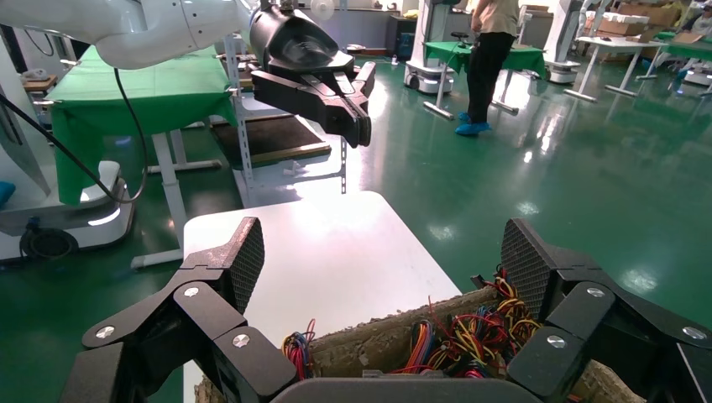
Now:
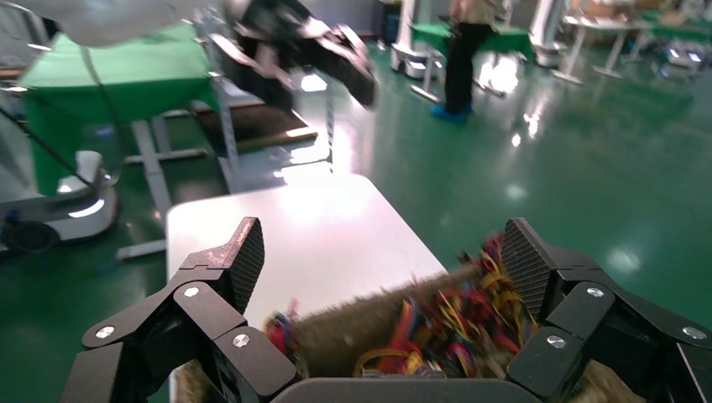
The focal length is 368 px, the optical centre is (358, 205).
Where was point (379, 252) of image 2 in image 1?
[391, 268]
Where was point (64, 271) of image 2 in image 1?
[80, 278]
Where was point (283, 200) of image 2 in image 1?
[296, 214]
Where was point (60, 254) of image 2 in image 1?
[77, 261]
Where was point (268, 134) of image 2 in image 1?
[282, 148]
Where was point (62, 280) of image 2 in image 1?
[78, 286]
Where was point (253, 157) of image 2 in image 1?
[268, 170]
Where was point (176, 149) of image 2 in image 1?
[192, 160]
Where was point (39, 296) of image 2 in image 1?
[55, 302]
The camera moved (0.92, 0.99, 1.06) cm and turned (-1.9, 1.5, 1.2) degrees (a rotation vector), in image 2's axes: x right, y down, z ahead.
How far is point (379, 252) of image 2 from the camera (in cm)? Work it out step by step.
In image 1: (391, 268)
Lens distortion: small
Corrected for the turn = (391, 268) rotated by (1.9, -1.5, -1.2) degrees = (382, 255)
Shift in x = 382 - 379 = 3 px, too small to triangulate
Depth by eye ≈ 85.7 cm
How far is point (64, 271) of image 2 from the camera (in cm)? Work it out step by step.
In image 1: (80, 278)
Lens distortion: small
Corrected for the turn = (80, 278) rotated by (1.9, -1.5, -1.2) degrees = (68, 273)
Shift in x = 68 - 64 = 4 px, too small to triangulate
Depth by eye ≈ 153.2 cm
